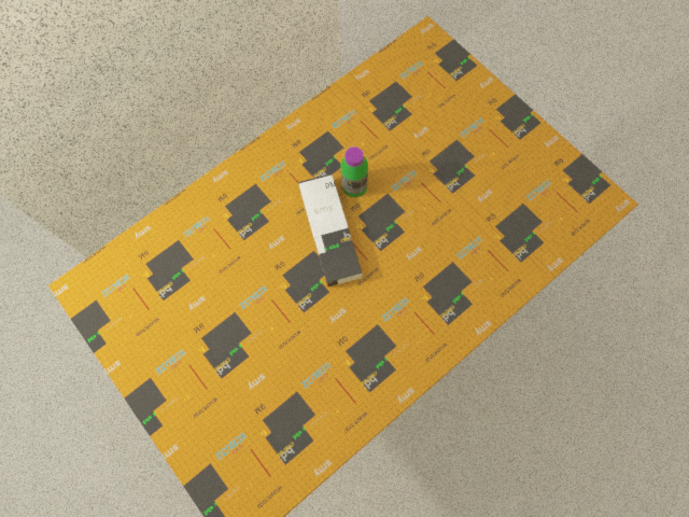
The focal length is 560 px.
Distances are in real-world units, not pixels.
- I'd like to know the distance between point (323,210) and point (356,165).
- about 107 mm
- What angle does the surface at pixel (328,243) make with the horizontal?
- about 0 deg
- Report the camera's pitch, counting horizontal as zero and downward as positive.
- about 71 deg
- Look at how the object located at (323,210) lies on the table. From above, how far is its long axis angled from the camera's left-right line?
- about 74 deg
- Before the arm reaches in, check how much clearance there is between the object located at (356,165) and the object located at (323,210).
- about 13 mm
